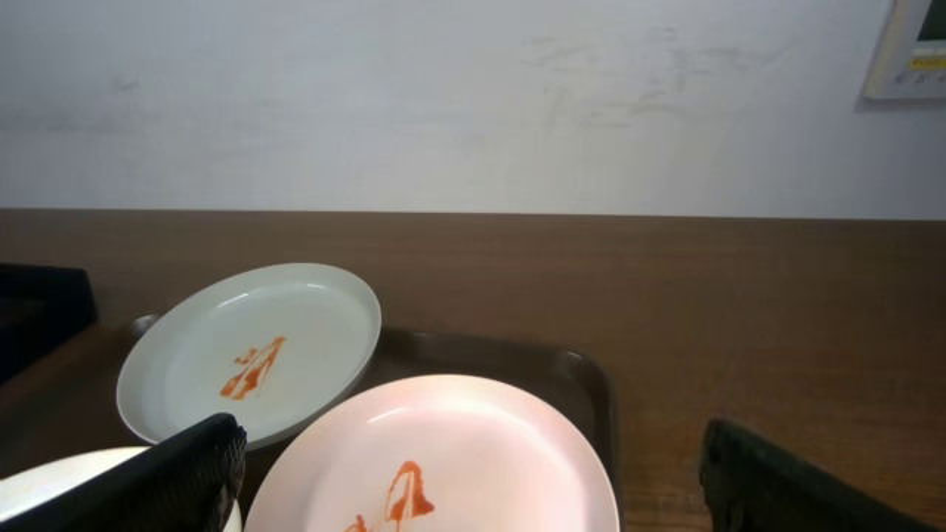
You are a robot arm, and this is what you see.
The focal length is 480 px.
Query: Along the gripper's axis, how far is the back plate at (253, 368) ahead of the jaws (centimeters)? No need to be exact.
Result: 22 cm
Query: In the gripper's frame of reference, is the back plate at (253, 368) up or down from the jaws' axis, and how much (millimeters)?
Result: 151 mm down
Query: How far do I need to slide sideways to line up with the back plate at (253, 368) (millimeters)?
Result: 164 mm to the left
